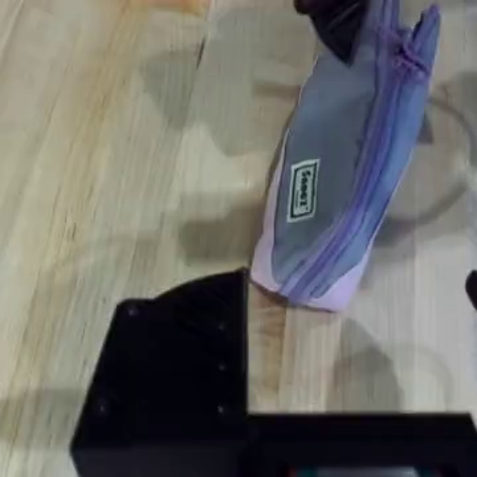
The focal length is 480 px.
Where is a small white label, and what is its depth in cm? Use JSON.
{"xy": [302, 190], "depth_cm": 29.6}
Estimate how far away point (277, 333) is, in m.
0.32
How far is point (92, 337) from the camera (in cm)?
29.5
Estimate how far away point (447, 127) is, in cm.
40.2
